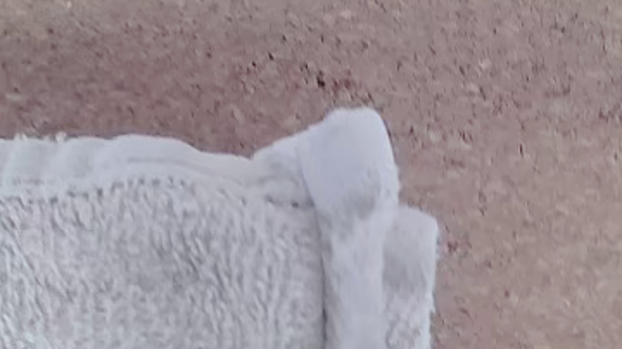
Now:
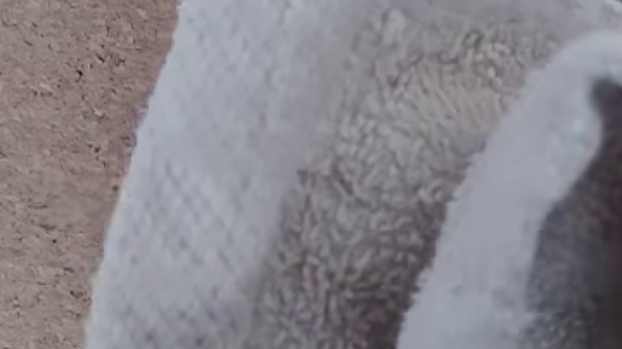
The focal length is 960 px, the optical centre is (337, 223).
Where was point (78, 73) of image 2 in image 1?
out of view
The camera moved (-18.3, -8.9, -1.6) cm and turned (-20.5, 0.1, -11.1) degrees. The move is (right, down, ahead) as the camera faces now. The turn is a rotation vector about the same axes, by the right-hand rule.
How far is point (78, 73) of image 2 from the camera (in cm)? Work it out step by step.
In image 1: out of view, so can't triangulate
Estimated depth ≈ 12.0 cm
